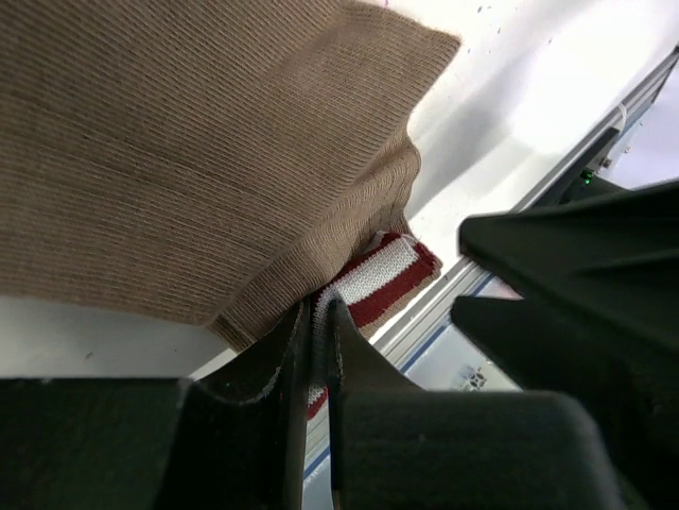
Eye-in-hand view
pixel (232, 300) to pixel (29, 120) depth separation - 4.7 cm
